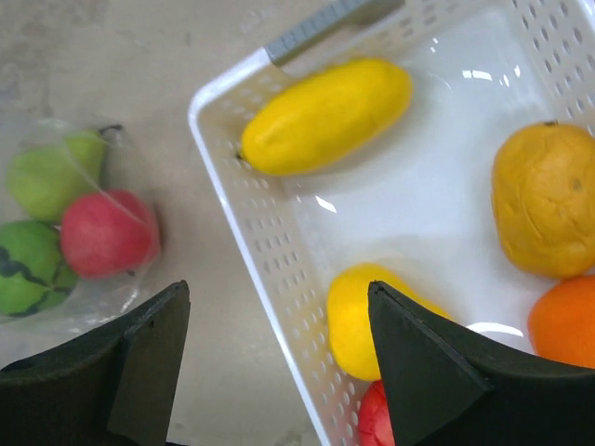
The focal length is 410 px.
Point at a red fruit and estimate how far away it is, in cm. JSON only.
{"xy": [110, 243], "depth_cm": 30.4}
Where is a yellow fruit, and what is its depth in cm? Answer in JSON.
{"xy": [340, 107], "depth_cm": 24.1}
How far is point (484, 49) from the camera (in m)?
0.26
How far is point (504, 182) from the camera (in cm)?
22.3
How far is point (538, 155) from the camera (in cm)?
20.7
